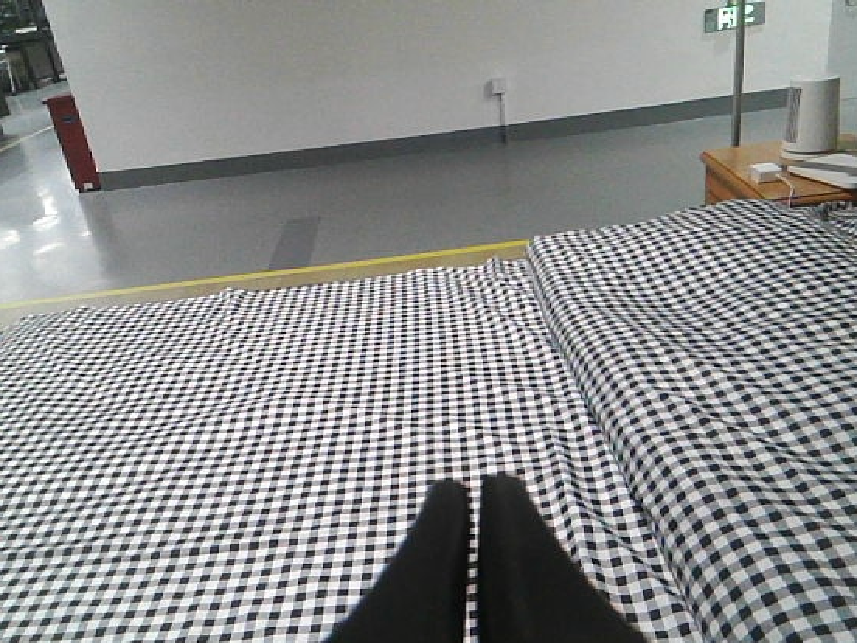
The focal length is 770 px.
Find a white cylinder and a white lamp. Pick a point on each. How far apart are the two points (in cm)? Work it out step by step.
White cylinder: pixel (814, 97), depth ~ 183.1 cm
White lamp: pixel (842, 170), depth ~ 173.2 cm
Difference in the image plane ~ 19.5 cm
Depth difference = 183.1 - 173.2 = 9.9 cm
Distance = sqrt(difference in the image plane**2 + depth difference**2) = sqrt(19.5**2 + 9.9**2) = 21.9 cm
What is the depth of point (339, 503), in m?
0.860
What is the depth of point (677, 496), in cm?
72.0
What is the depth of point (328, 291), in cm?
147.3
